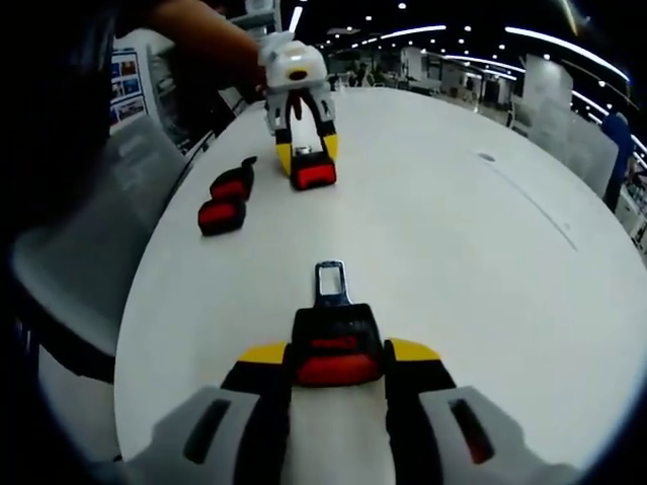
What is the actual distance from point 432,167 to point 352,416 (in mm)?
323

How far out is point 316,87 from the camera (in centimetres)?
23.7

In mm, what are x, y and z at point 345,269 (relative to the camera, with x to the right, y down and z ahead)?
(18, 22, 167)

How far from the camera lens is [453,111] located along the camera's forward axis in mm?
682

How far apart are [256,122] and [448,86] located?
5910mm

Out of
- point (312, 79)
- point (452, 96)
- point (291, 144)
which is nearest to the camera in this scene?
point (312, 79)

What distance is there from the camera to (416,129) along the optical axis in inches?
17.12

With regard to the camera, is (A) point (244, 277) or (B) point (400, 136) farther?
(B) point (400, 136)

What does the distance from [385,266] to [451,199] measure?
0.138 meters

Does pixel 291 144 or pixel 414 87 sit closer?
pixel 291 144

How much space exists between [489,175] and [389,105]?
0.581 metres

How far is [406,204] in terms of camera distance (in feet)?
0.724

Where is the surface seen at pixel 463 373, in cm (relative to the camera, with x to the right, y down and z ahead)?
(8.9, 8.4, 9.7)

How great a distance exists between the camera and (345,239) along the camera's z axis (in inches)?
7.53

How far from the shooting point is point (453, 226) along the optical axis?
0.190m

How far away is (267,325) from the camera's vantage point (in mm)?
140

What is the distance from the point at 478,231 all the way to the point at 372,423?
0.202m

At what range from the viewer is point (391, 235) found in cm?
18.9

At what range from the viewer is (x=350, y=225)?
204mm

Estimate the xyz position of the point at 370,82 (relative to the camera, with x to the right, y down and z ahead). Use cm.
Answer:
(115.2, -414.5, 429.5)

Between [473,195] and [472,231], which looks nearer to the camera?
[472,231]

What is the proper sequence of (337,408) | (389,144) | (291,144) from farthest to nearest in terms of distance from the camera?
(389,144) → (291,144) → (337,408)

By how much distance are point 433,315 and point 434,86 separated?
6.313 metres
